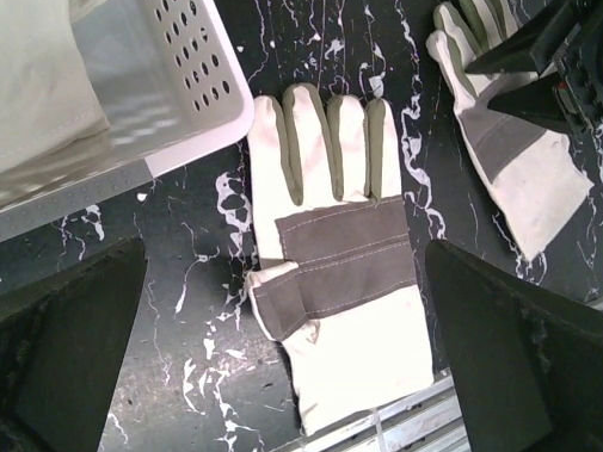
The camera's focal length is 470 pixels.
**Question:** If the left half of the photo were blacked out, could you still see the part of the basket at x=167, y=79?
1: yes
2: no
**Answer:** 2

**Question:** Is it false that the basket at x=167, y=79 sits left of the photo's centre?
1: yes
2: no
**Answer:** 2

